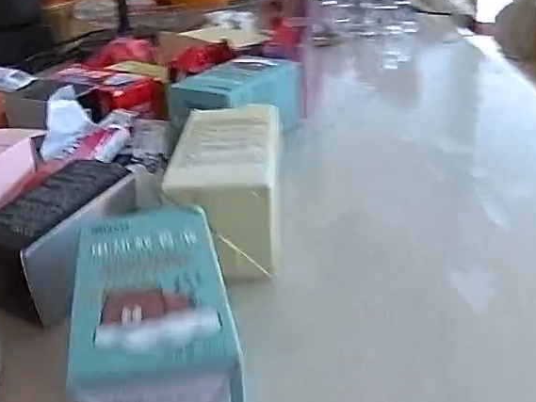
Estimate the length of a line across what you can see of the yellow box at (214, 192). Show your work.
True size ≈ 4.5 cm
Opposite edges: (162, 191), (276, 195)
Apparent size = √((276 - 162)² + (195 - 191)²) = 114 px
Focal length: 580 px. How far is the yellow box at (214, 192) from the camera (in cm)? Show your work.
Distance = focal length · true size / apparent size = 580 · 4.5 / 114 = 22.9 cm
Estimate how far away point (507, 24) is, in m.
1.199
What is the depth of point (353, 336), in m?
0.213
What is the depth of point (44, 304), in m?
0.227
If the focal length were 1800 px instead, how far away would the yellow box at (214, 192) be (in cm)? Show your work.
Distance = focal length · true size / apparent size = 1800 · 4.5 / 114 = 71.1 cm
